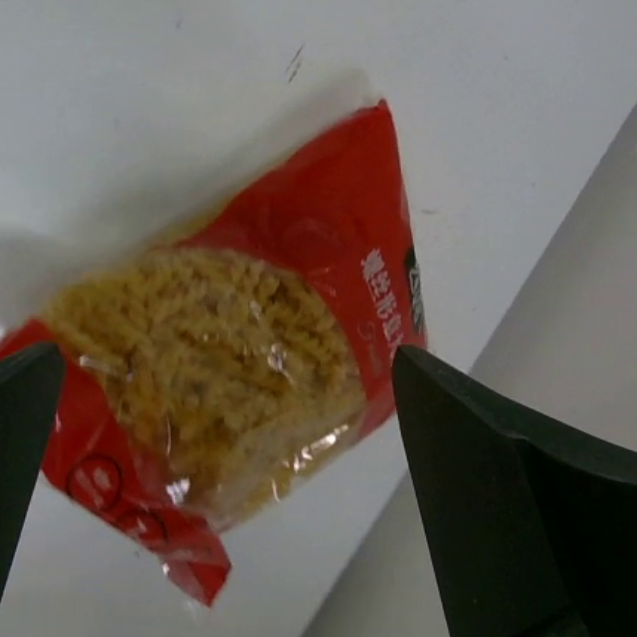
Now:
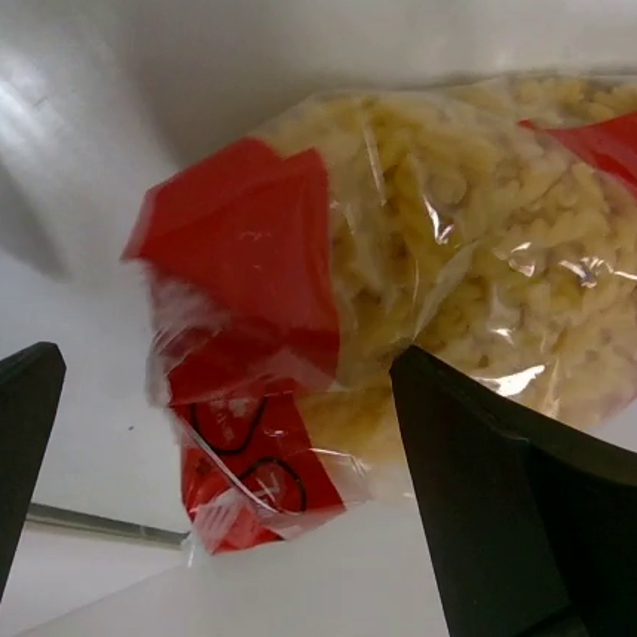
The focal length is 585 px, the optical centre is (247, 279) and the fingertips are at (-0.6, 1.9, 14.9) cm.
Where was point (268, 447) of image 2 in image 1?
[129, 505]
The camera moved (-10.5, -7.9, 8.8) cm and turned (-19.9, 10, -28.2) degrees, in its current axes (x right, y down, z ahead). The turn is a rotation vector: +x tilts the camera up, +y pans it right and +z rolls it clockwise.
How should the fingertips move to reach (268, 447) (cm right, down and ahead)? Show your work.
In image 1: (129, 505)
Lens distortion: small
Without the rotation = (129, 505) rotated by (19.9, -10, 28.2) degrees = (-17, 199)
Parallax in x = -17 - 268 = -285 px
Pixels from centre = -17 - 247 = -264 px
Depth = (focal length * move right - pixels from centre * move ahead) / parallax = (585 * (-10.5) - (-264) * 8.8) / (-285) = (-6142.5 - (-2323.2)) / (-285) = -3819.3 / (-285) = 13.4 cm
Right of the camera = (x - centre x) * depth / focal length = (268 - 247) * 13.4 / 585 = 0.5 cm
Down from the camera = (y - centre y) * depth / focal length = (447 - 279) * 13.4 / 585 = 3.8 cm
From the fingertips = (right, down, depth) - fingertips = (0.5, 3.8, 13.4) - (-0.6, 1.9, 14.9) = (1.1, 1.9, -1.5) cm
Would the fingertips close on that exact spot? yes
